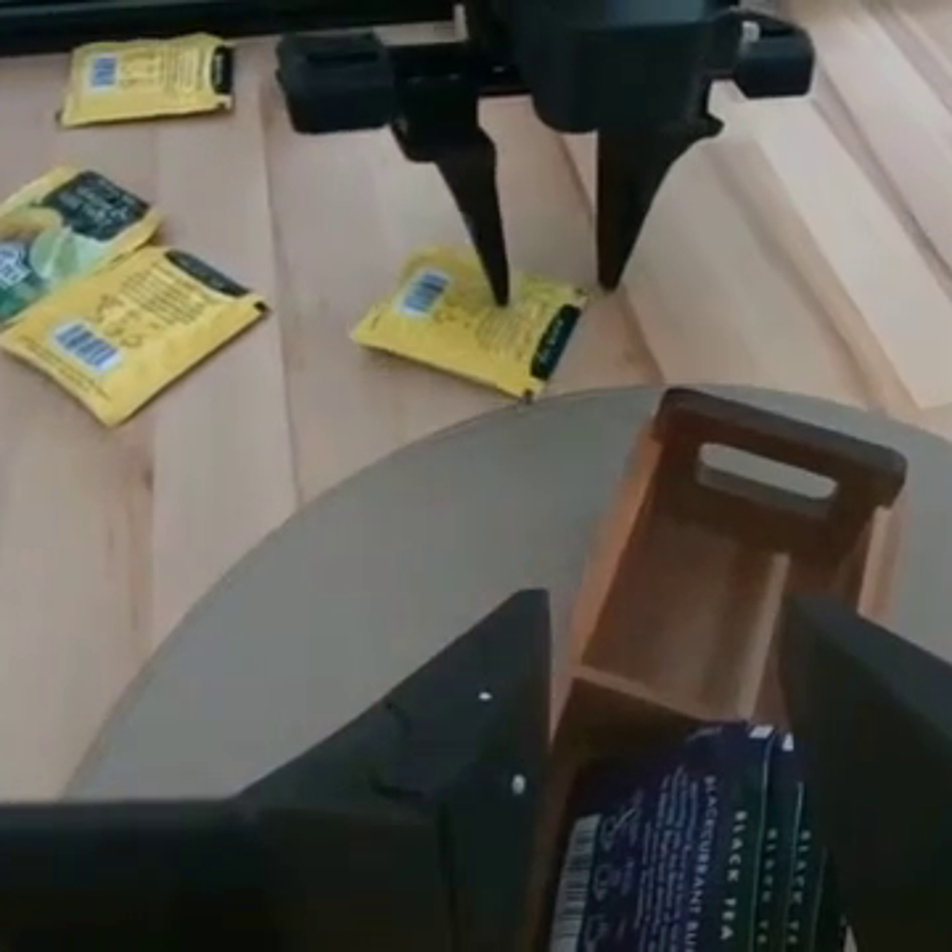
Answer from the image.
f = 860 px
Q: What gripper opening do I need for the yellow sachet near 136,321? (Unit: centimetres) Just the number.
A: 7.2
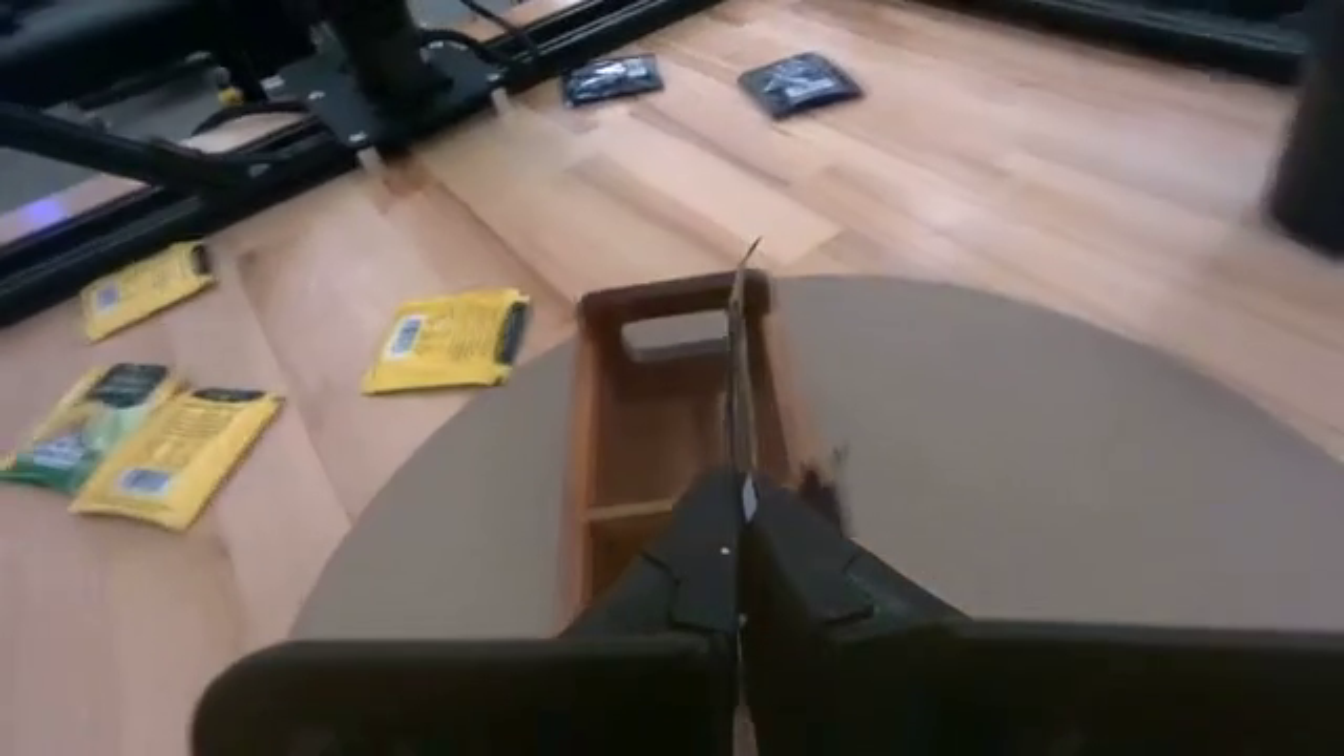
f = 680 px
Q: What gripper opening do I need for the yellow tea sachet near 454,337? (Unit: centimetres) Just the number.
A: 7.1
